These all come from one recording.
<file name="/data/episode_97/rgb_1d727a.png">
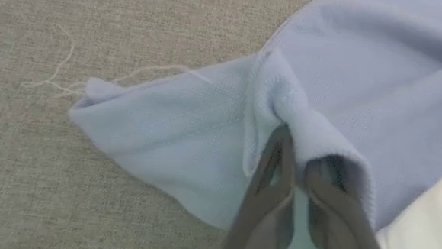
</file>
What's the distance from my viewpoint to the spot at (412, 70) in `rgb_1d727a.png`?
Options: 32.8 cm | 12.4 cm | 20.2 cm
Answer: 20.2 cm
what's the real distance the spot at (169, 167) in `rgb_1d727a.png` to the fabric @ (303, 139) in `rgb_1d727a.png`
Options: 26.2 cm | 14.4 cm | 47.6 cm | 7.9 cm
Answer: 7.9 cm
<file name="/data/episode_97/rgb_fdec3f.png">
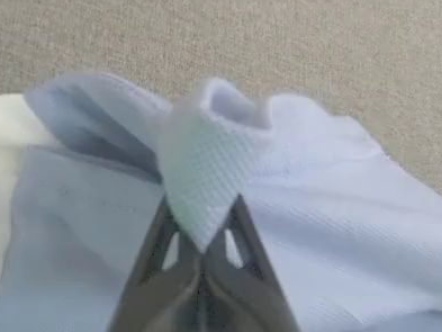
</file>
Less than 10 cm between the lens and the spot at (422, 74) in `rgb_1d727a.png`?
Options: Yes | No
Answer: No
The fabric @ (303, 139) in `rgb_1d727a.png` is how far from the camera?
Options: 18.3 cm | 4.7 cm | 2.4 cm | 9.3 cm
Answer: 9.3 cm
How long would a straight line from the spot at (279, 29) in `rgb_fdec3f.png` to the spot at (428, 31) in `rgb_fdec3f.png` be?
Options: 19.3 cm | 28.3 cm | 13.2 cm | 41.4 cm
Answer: 13.2 cm
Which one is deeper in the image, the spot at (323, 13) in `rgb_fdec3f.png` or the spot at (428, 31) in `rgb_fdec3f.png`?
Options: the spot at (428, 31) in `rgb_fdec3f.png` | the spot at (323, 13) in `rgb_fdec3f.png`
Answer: the spot at (428, 31) in `rgb_fdec3f.png`
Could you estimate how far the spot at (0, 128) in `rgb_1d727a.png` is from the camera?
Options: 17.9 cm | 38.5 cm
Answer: 17.9 cm
